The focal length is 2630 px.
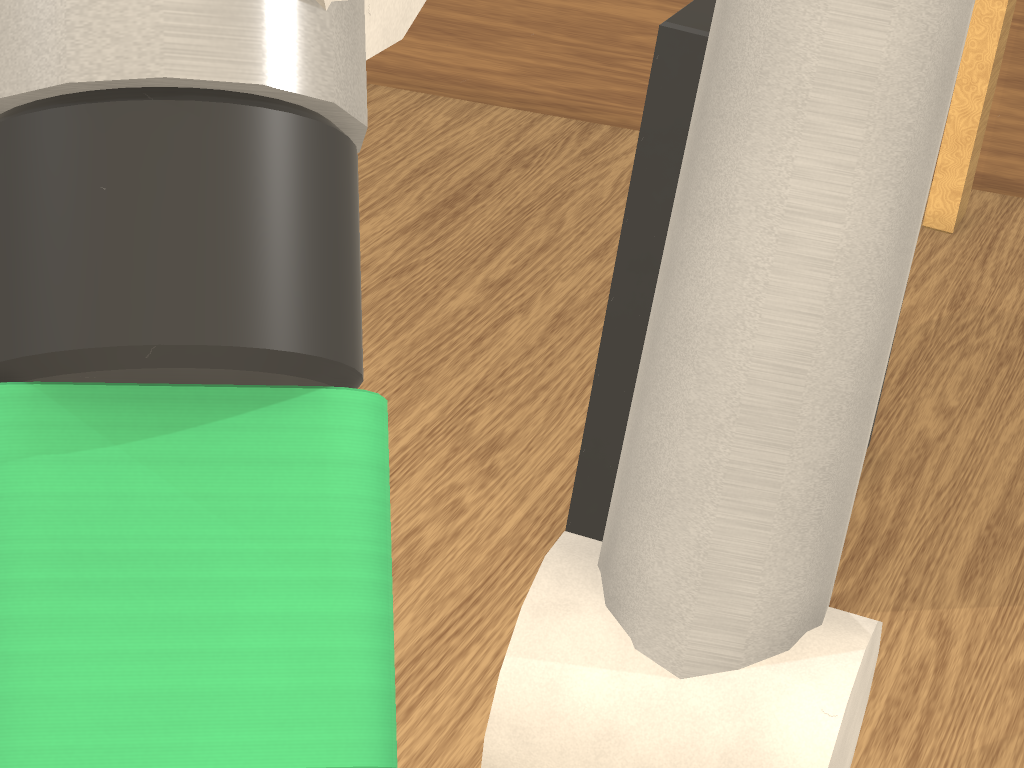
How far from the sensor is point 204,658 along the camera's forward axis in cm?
40.3

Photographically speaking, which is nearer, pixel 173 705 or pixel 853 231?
pixel 173 705

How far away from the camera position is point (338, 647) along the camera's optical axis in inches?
16.10

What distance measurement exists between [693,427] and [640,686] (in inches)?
3.01

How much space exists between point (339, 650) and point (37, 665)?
0.047m

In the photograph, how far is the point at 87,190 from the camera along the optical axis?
1.311 ft

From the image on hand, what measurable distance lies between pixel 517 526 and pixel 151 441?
246.0 cm

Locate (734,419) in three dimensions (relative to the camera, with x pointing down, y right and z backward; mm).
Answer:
(10, 60, -711)

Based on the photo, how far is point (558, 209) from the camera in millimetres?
3858

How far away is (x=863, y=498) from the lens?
3077mm

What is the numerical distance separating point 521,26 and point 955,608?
5.492ft

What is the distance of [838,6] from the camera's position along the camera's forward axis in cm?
67.5

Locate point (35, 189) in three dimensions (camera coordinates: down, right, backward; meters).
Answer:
(-0.030, -0.073, -0.403)

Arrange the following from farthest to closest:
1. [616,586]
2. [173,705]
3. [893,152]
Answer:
1. [616,586]
2. [893,152]
3. [173,705]

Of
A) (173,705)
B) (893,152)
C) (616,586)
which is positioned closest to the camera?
(173,705)

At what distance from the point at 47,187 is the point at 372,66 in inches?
153.78

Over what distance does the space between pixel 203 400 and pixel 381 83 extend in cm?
390.9

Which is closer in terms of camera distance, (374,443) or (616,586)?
(374,443)

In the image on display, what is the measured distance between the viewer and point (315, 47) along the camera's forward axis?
41.5cm

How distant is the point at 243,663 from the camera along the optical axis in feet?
1.326

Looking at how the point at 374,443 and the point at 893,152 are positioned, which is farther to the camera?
the point at 893,152

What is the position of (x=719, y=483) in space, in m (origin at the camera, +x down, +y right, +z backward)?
(0.027, 0.057, -0.717)

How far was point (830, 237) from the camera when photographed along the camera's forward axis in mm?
694
